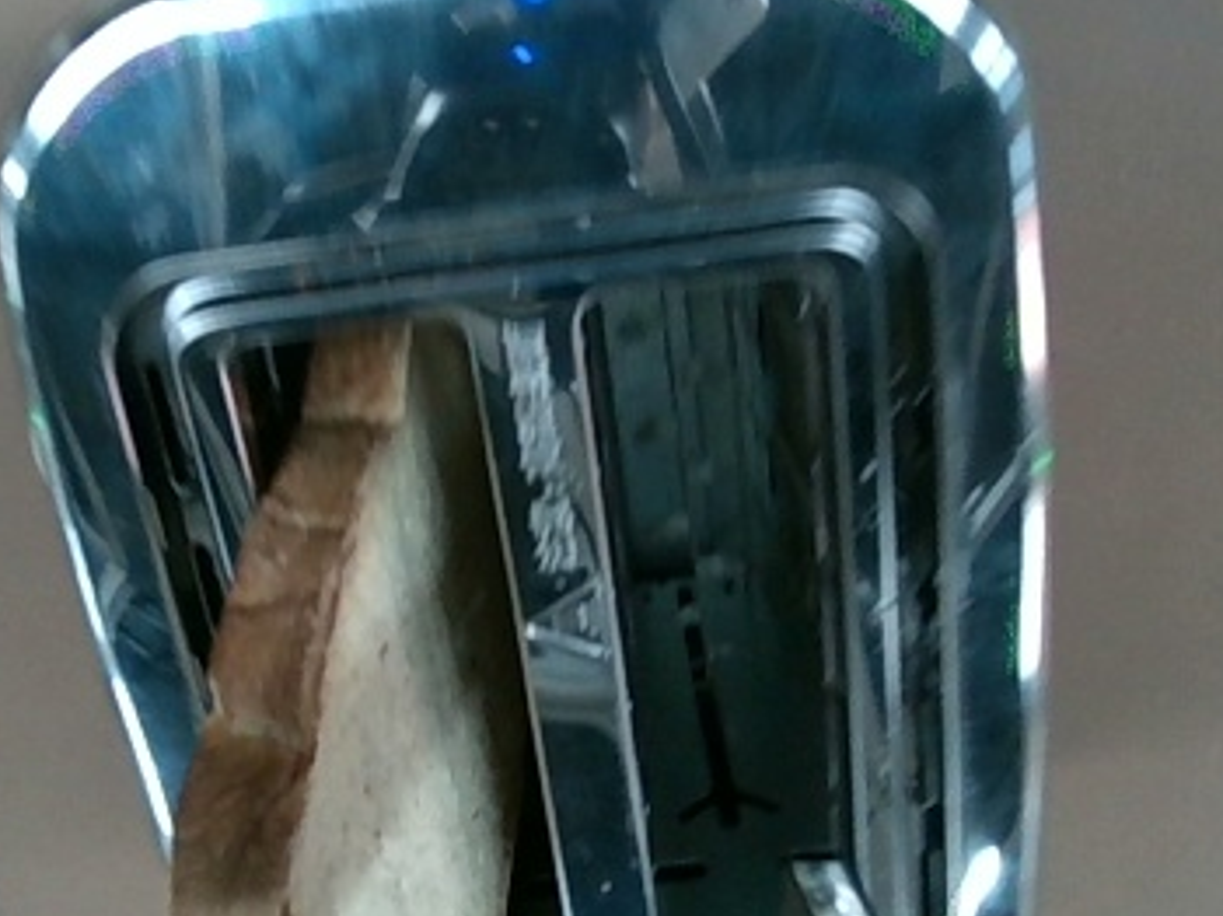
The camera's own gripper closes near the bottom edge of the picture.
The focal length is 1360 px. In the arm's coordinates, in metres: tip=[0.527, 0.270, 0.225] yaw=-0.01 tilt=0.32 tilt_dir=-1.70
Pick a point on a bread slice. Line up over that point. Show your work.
Bread slice: at (351, 791)
Spot straight below the gripper: (430, 646)
Error right in the picture ≈ -0.009 m
Error up in the picture ≈ -0.003 m
Picture right, in the arm's axes = (cos(yaw), sin(yaw)) = (cos(-0.01), sin(-0.01)) = (1.000, -0.010)
Picture up, in the arm's axes = (-sin(yaw), cos(yaw)) = (0.010, 1.000)
Move = error right · picture right + error up · picture up = -0.009 · (1.000, -0.010) + (-0.003) · (0.010, 1.000) = (-0.009, -0.003) m
Target = tip + move = (0.527, 0.270) + (-0.009, -0.003) = (0.518, 0.267) m
Length of the move = √((-0.009)² + (-0.003)²) = 0.009 m
Already lined up (within 0.02 m)? 0.009 < 0.02, so yes
